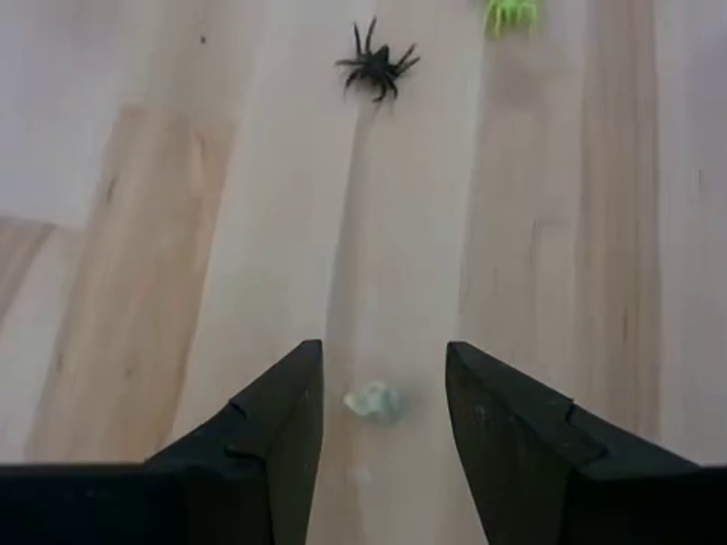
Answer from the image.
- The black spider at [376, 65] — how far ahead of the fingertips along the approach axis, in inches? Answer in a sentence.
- Ignoring sideways offset, the black spider at [376, 65] is ahead of the fingertips along the approach axis by 4.3in.
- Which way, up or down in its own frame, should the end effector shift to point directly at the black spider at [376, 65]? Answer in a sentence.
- For pointing at the black spider at [376, 65], the required vertical shift in the gripper's frame is up.
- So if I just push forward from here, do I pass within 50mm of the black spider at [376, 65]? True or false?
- false
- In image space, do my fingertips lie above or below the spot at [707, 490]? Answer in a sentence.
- The fingertips appear above the spot at [707, 490] in the camera image.
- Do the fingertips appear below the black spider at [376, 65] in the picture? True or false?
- True.
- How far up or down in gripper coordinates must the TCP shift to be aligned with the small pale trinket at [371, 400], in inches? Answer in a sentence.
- In the gripper's own frame, the vertical correction needed to align with the small pale trinket at [371, 400] is 1.5in down.
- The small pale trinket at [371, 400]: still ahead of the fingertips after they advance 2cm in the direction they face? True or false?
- true
